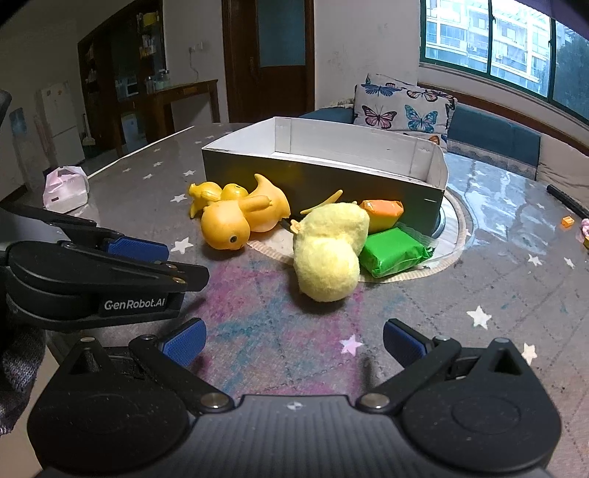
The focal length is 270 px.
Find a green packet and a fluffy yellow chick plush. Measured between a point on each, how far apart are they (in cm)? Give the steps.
Green packet: pixel (391, 251), depth ≈ 21.8 cm
Fluffy yellow chick plush: pixel (330, 238), depth ≈ 19.9 cm
Difference across the image ≈ 5.5 cm
Depth difference = 21.8 - 19.9 = 1.9 cm
Total distance = √(difference across the image² + depth difference²) = √(5.5² + 1.9²) = 5.8 cm
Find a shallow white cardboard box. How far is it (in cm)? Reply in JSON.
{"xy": [356, 156], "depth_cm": 41.9}
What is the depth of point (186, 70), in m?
2.124
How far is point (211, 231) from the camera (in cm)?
23.3
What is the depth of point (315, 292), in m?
0.188
